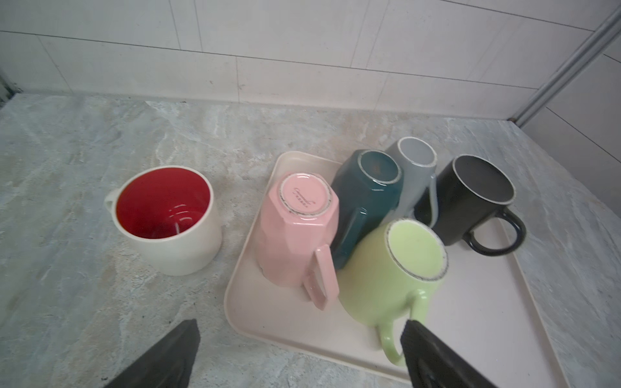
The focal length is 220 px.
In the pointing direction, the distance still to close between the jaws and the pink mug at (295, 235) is 9.0 cm.
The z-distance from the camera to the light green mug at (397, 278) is 17.8 cm.
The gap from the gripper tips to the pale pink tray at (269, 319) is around 15.5 cm.
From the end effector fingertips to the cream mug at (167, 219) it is 23.2 cm.
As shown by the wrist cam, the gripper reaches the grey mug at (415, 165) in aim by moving up.
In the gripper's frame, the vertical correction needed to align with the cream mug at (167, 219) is 4.1 cm down.
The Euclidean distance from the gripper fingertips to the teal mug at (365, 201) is 15.4 cm.
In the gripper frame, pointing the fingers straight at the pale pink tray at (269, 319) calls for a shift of 3.1 cm to the left and 11.7 cm down.
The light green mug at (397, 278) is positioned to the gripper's right.
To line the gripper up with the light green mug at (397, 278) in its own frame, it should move 8.2 cm to the right and 4.2 cm down.
